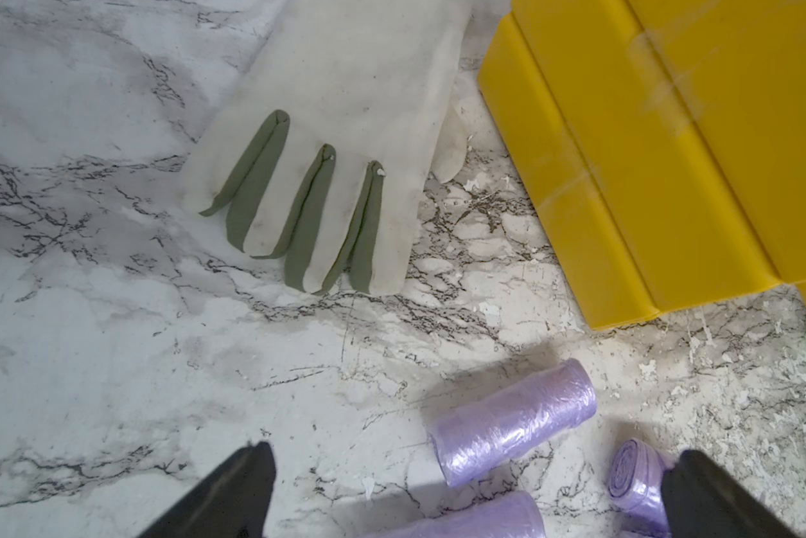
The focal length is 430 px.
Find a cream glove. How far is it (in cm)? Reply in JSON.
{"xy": [350, 95], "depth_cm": 31.1}
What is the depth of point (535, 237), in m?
0.323
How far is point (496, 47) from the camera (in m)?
0.304
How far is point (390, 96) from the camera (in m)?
0.317
